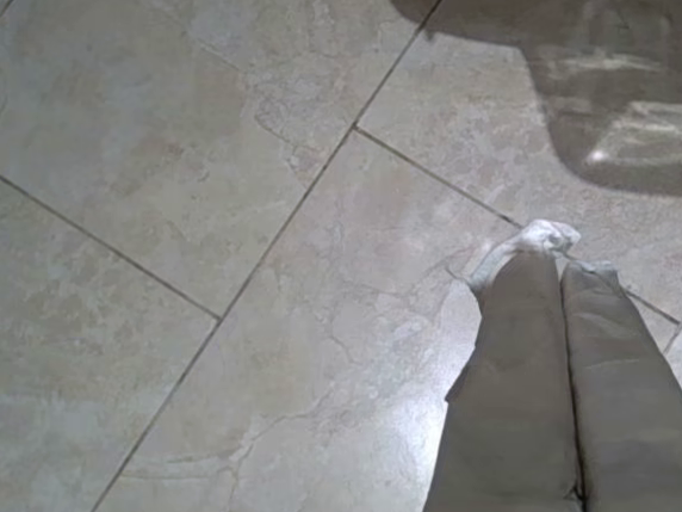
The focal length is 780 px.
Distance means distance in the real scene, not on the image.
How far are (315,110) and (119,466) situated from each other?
0.348 m

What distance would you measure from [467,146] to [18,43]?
0.417m

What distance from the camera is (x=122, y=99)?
2.454 feet

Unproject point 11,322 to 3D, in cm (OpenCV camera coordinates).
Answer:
(-27.6, 5.9, 72.0)

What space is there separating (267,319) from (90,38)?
0.307 m

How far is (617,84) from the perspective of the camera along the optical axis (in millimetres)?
678

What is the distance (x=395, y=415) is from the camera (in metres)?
0.645

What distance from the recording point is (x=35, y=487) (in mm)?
689

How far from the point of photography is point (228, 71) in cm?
73.8

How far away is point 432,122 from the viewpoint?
2.286 feet

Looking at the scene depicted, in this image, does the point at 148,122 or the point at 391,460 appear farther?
the point at 148,122

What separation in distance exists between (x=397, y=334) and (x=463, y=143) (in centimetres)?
17.9

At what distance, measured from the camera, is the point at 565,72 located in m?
0.688

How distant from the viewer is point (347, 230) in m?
0.688

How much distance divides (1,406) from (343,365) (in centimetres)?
29.2

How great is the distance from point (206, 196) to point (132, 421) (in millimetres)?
202

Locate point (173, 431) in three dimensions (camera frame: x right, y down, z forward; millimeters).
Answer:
(-136, 148, 675)

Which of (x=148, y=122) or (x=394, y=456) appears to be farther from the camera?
(x=148, y=122)

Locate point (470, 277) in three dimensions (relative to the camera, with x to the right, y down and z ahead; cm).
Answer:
(11.3, 1.8, 65.9)

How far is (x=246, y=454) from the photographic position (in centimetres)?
66.0

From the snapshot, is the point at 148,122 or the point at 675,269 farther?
the point at 148,122
